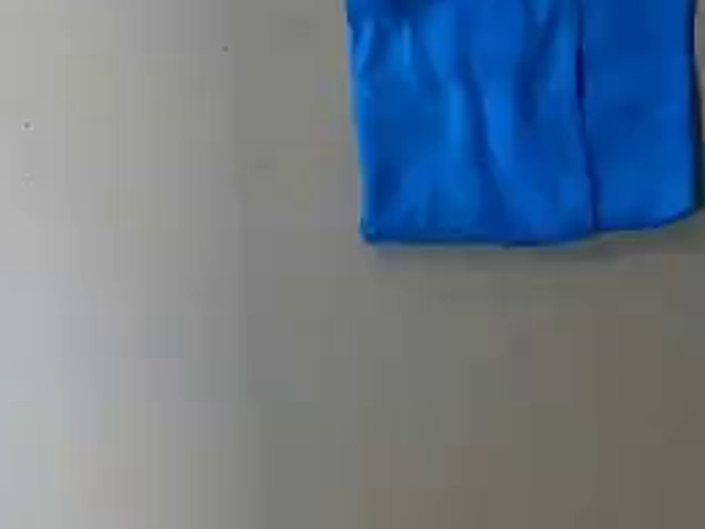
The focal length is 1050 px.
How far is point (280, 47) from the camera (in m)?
0.55
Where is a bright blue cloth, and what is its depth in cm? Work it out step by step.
Position in the image: (527, 99)
Edge pixels: (350, 60), (691, 39)
Size in pixels = √((691 − 350)² + (60 − 39)²) = 342 px
True size ≈ 17.1 cm
Depth = focal length × true size / size in pixels = 1050 × 17.1 / 342 = 52.5 cm
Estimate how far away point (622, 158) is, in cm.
53.1
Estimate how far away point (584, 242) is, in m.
0.55
